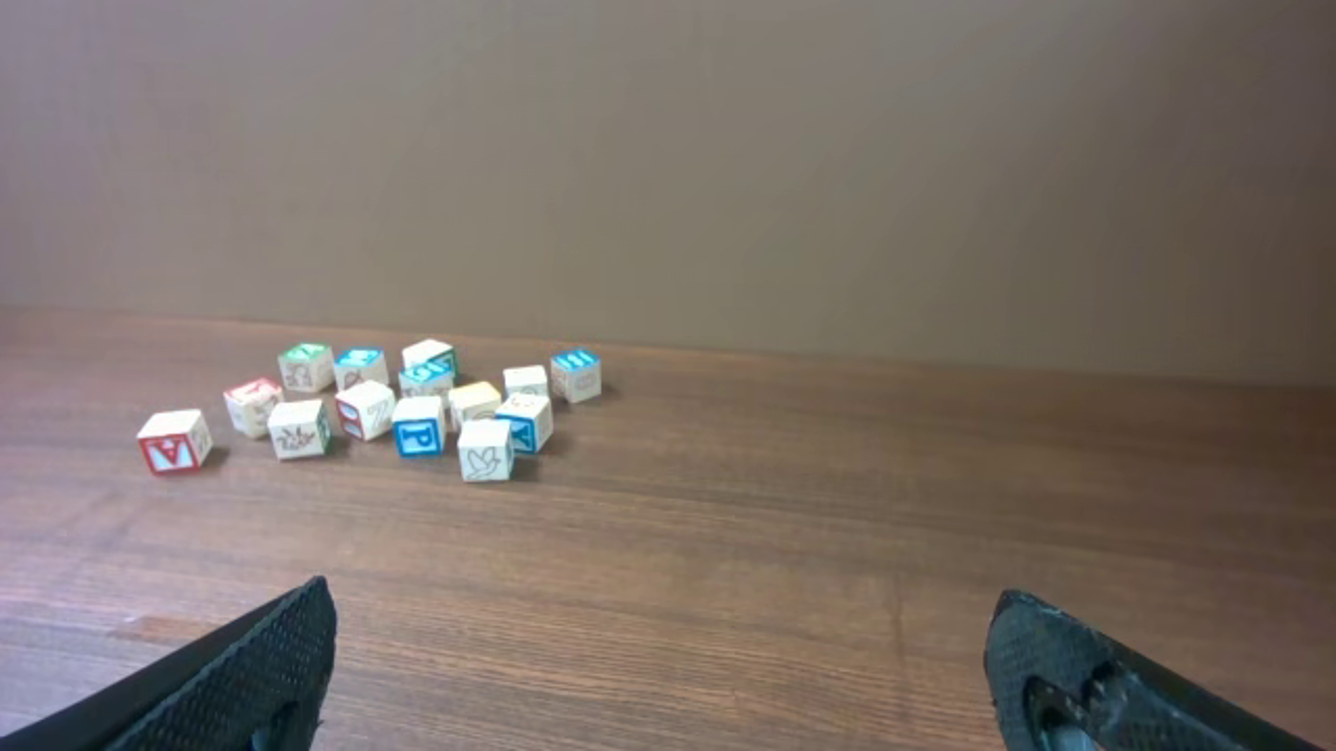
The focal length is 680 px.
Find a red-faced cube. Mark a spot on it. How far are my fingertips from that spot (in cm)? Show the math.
Where the fingertips would meet: at (660, 621), depth ≈ 9.5 cm
Red-faced cube: at (174, 437), depth ≈ 43.9 cm
Ahead = object depth − fingertip depth = 43.9 − 9.5 = 34.4 cm
Right of the fingertips ≈ -31.9 cm
Down from the fingertips ≈ 0.7 cm
Total distance = √(ahead² + right² + down²) = √(34.4² + (-31.9)² + 0.7²) = 46.9 cm
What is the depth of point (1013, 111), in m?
0.511
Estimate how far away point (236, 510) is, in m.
0.410
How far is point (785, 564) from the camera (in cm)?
37.0
